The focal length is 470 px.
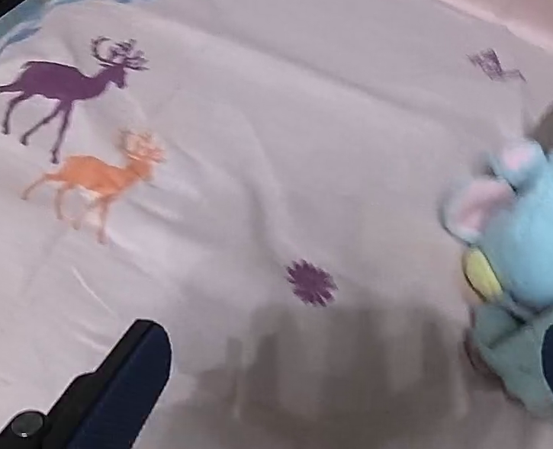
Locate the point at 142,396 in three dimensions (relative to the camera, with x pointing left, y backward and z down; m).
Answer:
(0.032, -0.099, 0.039)

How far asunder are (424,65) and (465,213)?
0.527ft

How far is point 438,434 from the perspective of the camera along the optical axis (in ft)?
0.61

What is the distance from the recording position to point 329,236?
24.1cm

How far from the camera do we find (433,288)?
0.760ft

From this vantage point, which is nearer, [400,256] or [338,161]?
[400,256]

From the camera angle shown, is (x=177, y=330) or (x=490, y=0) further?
(x=490, y=0)

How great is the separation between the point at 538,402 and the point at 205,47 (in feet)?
0.97

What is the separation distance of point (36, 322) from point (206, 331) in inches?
3.07

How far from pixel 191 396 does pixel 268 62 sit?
22.3cm

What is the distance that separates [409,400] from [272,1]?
0.32 metres

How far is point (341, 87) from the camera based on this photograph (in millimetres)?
309

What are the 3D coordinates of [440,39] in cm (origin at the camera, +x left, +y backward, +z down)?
(-14.4, -37.9, -16.8)

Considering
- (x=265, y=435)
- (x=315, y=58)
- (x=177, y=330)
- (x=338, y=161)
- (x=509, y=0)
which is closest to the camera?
(x=265, y=435)

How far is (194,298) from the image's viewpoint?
0.21 metres

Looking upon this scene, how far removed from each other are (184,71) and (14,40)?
0.464ft

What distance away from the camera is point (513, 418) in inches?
7.56

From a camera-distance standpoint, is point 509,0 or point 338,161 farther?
point 509,0

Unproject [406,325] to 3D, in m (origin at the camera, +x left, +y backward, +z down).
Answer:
(-0.061, -0.217, 0.050)

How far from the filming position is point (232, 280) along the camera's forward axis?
0.711ft

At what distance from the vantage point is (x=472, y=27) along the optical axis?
1.339ft

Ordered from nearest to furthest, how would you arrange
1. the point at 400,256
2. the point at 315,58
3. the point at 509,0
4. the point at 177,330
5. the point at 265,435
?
the point at 265,435 < the point at 177,330 < the point at 400,256 < the point at 315,58 < the point at 509,0

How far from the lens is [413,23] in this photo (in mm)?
387
